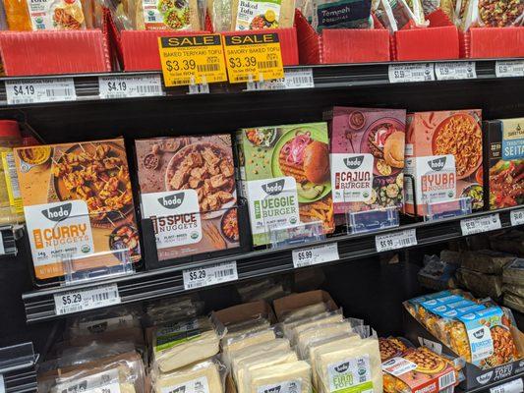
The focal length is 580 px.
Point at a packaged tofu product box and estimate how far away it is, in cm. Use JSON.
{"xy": [78, 205], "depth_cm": 71.6}
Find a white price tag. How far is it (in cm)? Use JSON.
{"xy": [40, 90], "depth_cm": 66.1}
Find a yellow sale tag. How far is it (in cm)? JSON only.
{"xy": [192, 59], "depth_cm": 70.3}
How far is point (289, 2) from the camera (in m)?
0.775
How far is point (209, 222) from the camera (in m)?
0.758
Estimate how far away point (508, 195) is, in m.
0.908
